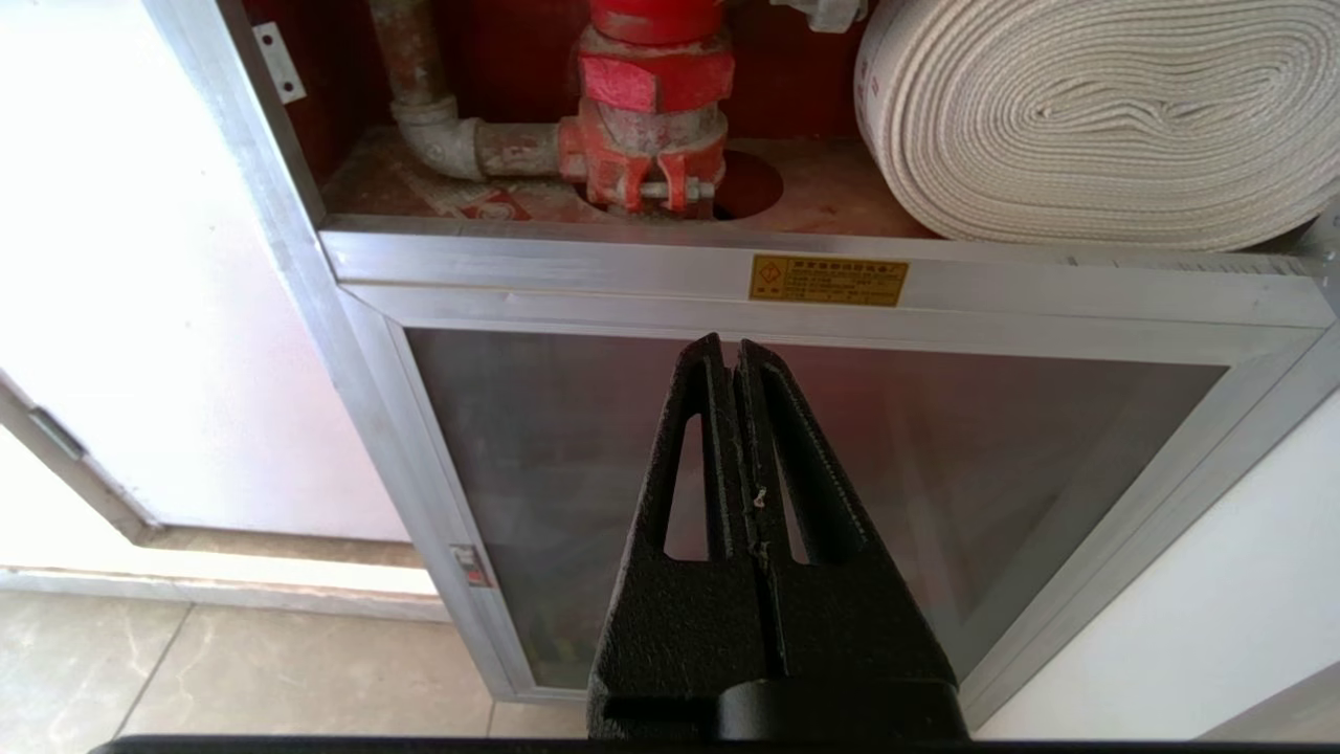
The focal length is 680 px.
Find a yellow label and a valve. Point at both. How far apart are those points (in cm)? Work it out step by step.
Yellow label: pixel (827, 280), depth ≈ 41.1 cm
Valve: pixel (654, 115), depth ≈ 39.6 cm
Difference across the image ≈ 13.9 cm
Depth difference = 41.1 − 39.6 = 1.5 cm
Distance = √(difference across the image² + depth difference²) = √(13.9² + 1.5²) = 14.0 cm
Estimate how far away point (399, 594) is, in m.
1.17
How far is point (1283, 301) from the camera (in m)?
0.41
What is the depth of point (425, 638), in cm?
120.0
